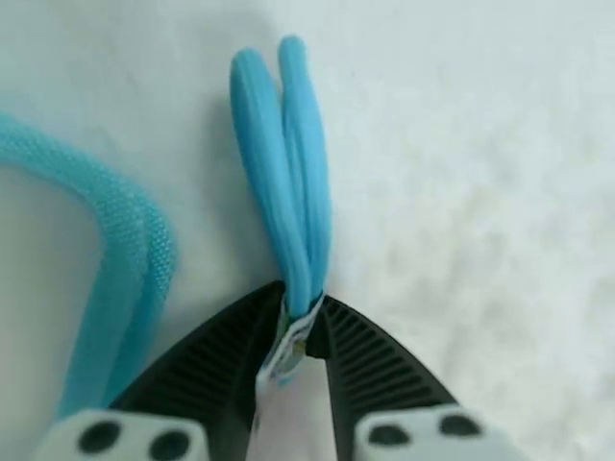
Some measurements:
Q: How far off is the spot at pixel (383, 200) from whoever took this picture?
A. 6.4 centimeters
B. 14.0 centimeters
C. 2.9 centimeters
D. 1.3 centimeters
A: B.
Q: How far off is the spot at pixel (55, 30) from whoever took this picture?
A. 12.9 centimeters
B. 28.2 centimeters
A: A.
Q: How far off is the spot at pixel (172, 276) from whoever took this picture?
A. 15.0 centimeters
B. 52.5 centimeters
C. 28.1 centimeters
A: A.
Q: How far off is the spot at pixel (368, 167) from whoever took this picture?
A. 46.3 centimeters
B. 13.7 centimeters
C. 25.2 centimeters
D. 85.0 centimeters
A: B.
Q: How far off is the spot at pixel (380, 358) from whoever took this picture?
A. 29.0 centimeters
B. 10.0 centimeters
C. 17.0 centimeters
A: B.
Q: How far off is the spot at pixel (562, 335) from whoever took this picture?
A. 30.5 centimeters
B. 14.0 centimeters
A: B.
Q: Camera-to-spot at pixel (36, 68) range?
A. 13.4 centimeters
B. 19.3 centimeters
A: A.
